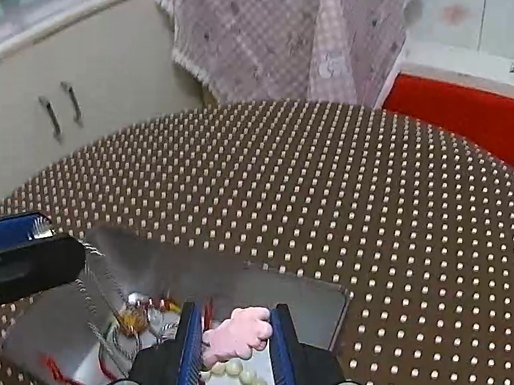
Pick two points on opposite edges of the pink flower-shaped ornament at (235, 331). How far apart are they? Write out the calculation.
True size: about 1.4 cm
Opposite edges: (231, 313), (241, 359)
Size in the image = sqrt((241 - 231)^2 + (359 - 313)^2) = 47 px
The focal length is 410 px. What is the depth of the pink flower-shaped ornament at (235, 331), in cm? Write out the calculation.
Distance from the camera = focal length * true size / size in the image = 410 * 1.4 / 47 = 12.2 cm
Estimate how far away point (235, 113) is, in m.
0.429
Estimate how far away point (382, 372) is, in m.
0.201
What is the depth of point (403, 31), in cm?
118.7
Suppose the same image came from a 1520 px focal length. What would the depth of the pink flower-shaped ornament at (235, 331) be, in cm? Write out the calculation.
Distance from the camera = focal length * true size / size in the image = 1520 * 1.4 / 47 = 45.3 cm
